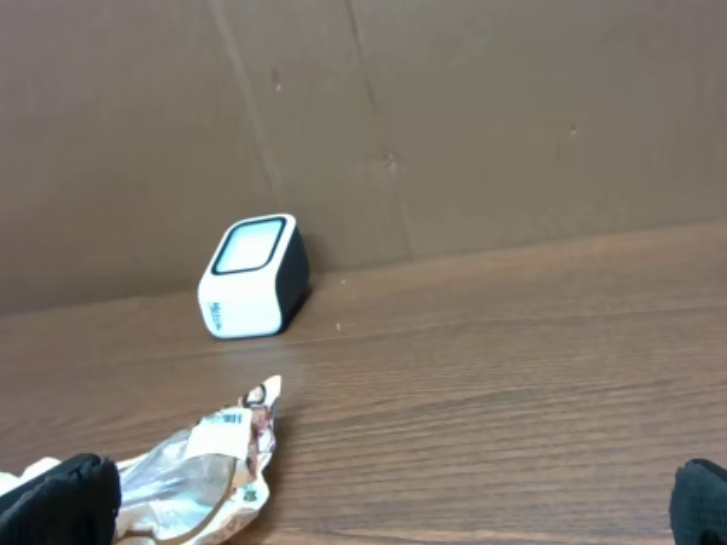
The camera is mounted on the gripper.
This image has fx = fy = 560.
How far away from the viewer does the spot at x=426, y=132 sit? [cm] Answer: Looks like 59.4 cm.
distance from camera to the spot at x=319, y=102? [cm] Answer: I'd estimate 61.2 cm.
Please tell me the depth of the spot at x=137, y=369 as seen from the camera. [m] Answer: Maybe 0.598 m.
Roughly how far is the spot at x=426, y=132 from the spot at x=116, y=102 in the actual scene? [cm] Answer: roughly 37.1 cm
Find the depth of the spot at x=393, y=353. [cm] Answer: 49.0 cm from the camera.
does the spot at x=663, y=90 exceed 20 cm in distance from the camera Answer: yes
